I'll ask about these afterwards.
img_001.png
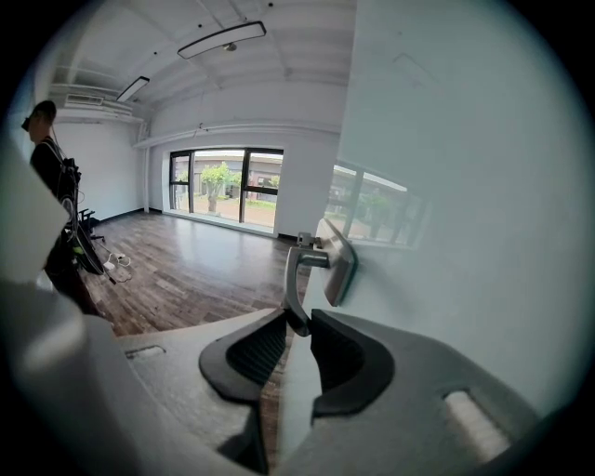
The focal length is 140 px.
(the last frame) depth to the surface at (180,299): 1.09 m
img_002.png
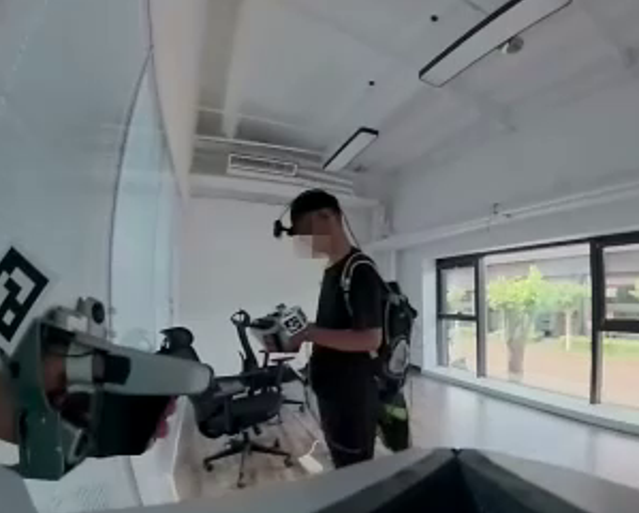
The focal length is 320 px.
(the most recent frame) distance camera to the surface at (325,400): 1.27 m
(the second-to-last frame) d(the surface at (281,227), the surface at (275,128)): 1.91 m
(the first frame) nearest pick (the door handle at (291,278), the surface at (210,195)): The door handle at (291,278)
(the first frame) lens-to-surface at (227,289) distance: 1.38 m
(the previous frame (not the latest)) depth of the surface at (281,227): 2.92 m
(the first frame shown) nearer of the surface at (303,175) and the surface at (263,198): The surface at (303,175)
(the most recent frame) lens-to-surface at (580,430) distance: 1.88 m
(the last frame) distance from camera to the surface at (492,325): 3.66 m
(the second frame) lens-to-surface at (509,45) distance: 1.87 m
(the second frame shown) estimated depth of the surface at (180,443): 2.78 m
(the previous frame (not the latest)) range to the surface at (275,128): 2.12 m
